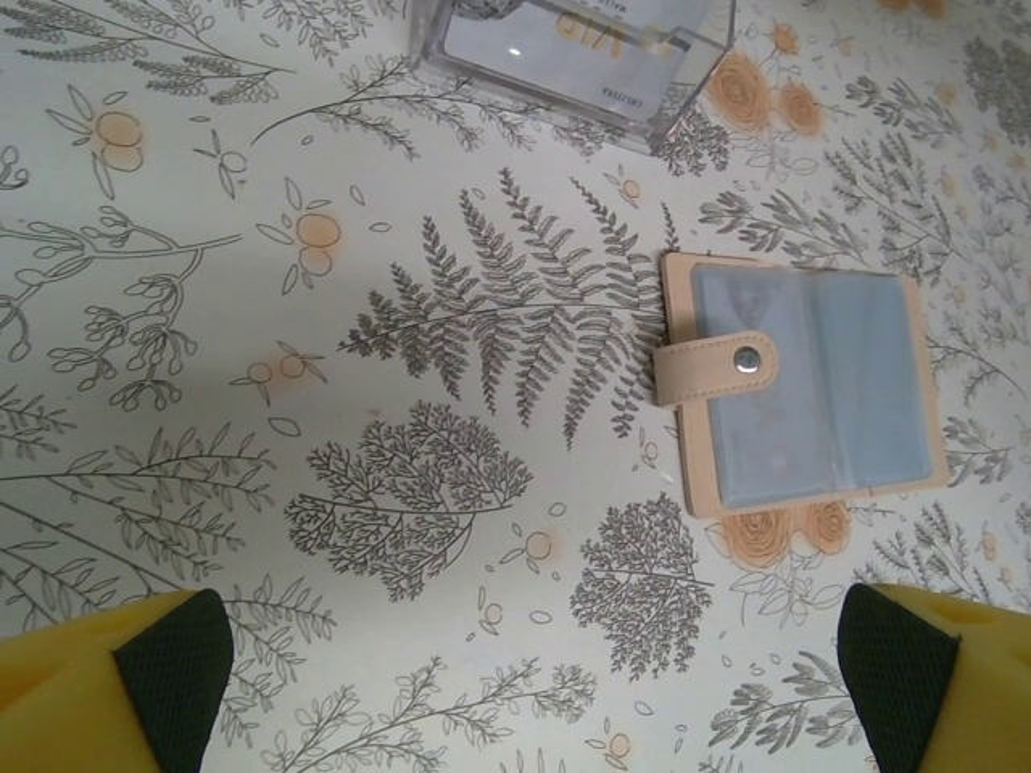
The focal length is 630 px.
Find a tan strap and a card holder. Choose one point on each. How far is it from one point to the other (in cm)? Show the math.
Tan strap: at (696, 369), depth ≈ 22.4 cm
Card holder: at (793, 371), depth ≈ 25.8 cm
Difference across the image ≈ 5.0 cm
Depth difference = 25.8 - 22.4 = 3.4 cm
Distance = sqrt(difference across the image^2 + depth difference^2) = sqrt(5.0^2 + 3.4^2) = 6.0 cm
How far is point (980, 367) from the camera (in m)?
0.341
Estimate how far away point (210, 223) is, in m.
0.178
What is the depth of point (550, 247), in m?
0.229
